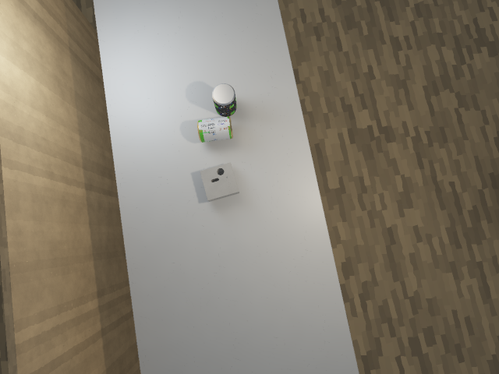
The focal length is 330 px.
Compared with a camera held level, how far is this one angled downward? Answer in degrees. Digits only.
82
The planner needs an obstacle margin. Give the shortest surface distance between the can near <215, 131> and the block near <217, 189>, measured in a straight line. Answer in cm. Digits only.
8.1
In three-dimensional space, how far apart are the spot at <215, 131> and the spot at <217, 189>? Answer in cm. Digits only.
18.9
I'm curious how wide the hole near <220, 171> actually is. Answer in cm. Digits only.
2.4
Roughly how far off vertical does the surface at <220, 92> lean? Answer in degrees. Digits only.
90
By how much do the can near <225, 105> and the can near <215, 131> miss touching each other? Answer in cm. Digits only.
1.4
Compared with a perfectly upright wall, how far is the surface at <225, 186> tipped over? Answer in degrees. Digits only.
90
